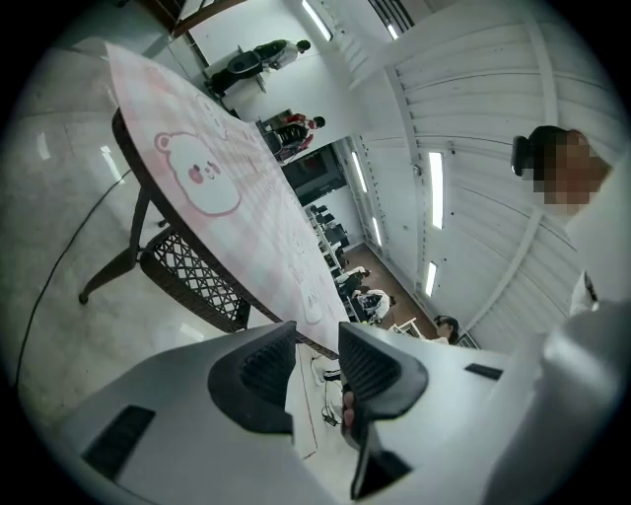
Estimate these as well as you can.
- What depth would a depth sensor at the camera report for the surface at (364, 134)? Use m. Round it.
= 2.7
- From the camera, how far is the surface at (312, 147)? Use m. Round it.
= 2.7
- which of the surface at (443, 261) and the surface at (384, 181) does the camera see from farther away
= surface at (384, 181)
- Find the real distance, not the image one, between the surface at (364, 134) and the surface at (384, 181). Use m. Round it.
= 1.2
- Tell me how far into the scene the surface at (389, 177) sits, measured from the camera. Use m. Round it.
= 2.8
- what is distance between the surface at (312, 147) and the surface at (358, 120)
Use m. Round it.
= 1.1
- Could you estimate how far the surface at (358, 120) is from the camera? Use m. Round it.
= 2.4
- how far between the surface at (443, 261) and the surface at (380, 155)
Use m. Round it.
= 2.6
